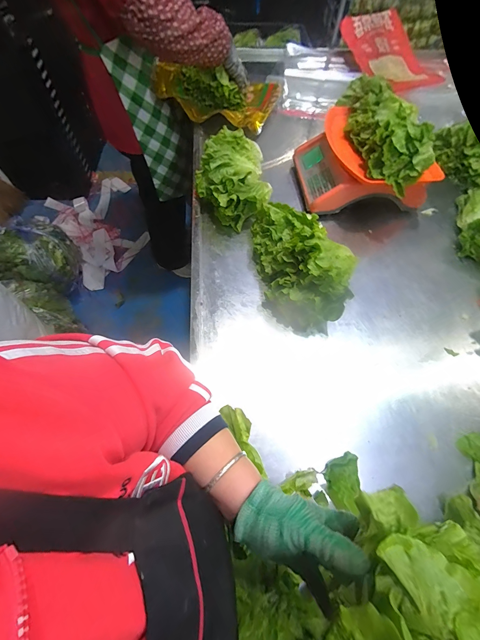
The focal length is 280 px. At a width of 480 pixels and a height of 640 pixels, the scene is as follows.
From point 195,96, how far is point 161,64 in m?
0.156

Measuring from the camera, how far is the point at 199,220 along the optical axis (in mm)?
700

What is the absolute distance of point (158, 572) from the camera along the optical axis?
0.195 m

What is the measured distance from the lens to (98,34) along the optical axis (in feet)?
2.728

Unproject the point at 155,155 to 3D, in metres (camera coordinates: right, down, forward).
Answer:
(-0.297, -0.578, 0.996)

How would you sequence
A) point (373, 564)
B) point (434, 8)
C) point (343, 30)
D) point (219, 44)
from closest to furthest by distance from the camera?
1. point (373, 564)
2. point (219, 44)
3. point (343, 30)
4. point (434, 8)

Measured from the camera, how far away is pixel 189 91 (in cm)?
94.3

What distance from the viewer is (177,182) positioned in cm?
112.4

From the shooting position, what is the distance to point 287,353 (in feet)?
1.873

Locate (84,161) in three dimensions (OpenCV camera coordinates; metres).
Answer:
(-1.089, -1.112, 1.990)

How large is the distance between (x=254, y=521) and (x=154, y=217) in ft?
5.965

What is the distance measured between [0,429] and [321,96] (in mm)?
1402

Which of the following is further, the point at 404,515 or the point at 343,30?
the point at 343,30

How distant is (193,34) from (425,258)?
808mm

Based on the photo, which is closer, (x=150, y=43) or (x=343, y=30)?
(x=150, y=43)

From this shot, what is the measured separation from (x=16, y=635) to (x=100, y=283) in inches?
67.96

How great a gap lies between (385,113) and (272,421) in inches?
26.79

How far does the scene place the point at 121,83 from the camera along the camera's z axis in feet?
2.660

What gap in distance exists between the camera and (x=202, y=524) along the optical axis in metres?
0.253

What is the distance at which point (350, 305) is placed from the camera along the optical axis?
610 mm

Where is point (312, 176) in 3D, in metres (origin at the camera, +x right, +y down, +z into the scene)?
(0.195, -0.383, 0.758)

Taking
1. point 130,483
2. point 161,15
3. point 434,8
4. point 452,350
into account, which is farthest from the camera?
point 434,8

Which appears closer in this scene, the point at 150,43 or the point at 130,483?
the point at 130,483
